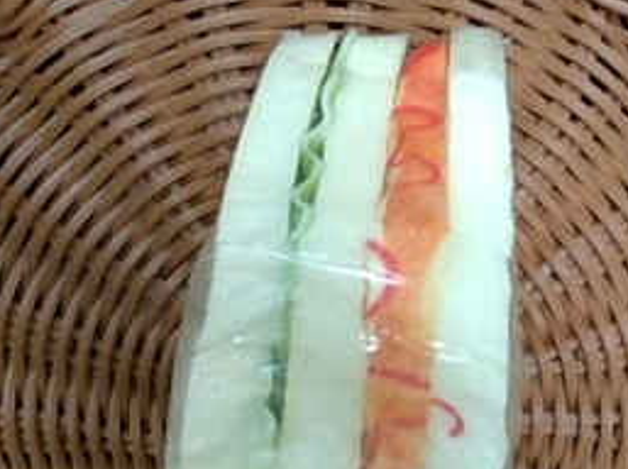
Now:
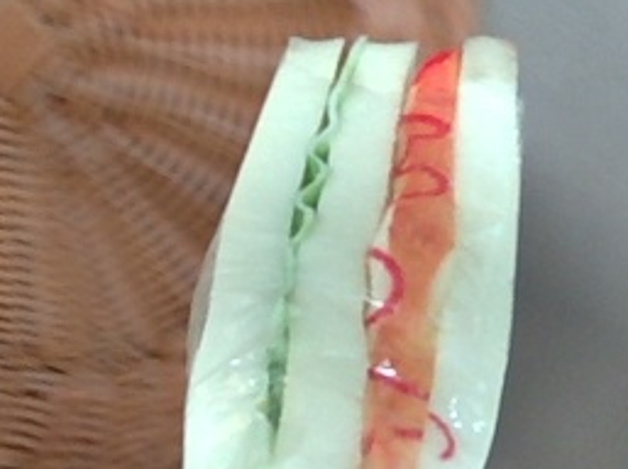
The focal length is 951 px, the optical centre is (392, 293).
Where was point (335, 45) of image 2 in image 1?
moved
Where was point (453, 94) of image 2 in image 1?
moved
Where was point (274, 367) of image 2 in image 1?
moved
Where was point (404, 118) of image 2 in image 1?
moved
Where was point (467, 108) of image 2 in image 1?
moved
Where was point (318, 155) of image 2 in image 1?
moved
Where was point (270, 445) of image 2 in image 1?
moved
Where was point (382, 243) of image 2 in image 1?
moved
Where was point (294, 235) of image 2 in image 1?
moved
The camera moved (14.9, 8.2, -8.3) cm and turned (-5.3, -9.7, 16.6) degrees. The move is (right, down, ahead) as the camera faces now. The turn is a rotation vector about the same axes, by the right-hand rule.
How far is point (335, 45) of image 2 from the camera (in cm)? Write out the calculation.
Same point in image 1: it moved, so can't triangulate
Estimated depth: about 17.0 cm
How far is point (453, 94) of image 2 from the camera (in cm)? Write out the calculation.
Same point in image 1: it moved, so can't triangulate
Estimated depth: about 15.6 cm
